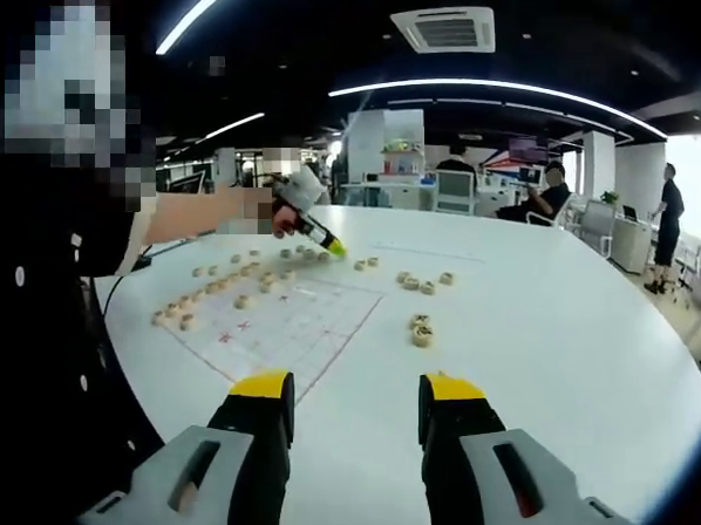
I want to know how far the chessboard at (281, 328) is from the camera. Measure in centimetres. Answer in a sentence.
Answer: The scene depth at the chessboard at (281, 328) is 30.0 cm.
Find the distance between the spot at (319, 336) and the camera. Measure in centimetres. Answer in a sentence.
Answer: From where the picture was taken, the spot at (319, 336) is about 28.4 cm away.
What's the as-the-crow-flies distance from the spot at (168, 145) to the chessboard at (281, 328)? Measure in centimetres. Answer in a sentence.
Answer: The distance separating the spot at (168, 145) and the chessboard at (281, 328) is roughly 644.7 cm.
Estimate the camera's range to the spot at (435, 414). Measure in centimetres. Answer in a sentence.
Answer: The depth of the spot at (435, 414) is 7.1 cm.
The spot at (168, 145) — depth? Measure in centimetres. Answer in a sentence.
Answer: Seen from the camera, the spot at (168, 145) lies at a depth of 420.0 cm.
